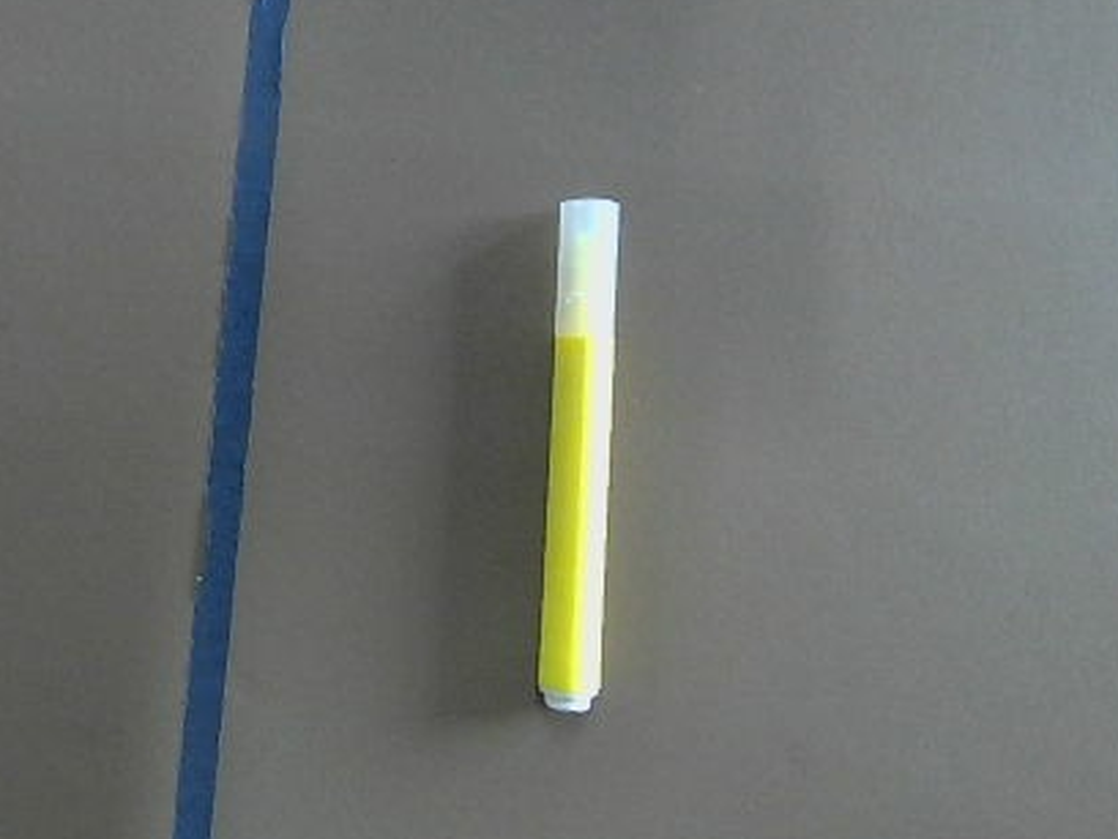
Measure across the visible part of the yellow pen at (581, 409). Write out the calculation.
True size ≈ 13.4 cm
Endpoints: (567, 712), (591, 201)
Size in the image = √((591 − 567)² + (712 − 201)²) = 512 px
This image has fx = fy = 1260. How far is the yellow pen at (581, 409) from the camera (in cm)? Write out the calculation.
Depth = focal length × true size ÷ size in the image = 1260 × 13.4 ÷ 512 = 33.0 cm
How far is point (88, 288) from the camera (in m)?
0.336
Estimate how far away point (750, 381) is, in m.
0.342
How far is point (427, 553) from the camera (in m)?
0.340
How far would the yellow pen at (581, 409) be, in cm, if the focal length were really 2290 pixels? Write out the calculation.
Depth = focal length × true size ÷ size in the image = 2290 × 13.4 ÷ 512 = 59.9 cm
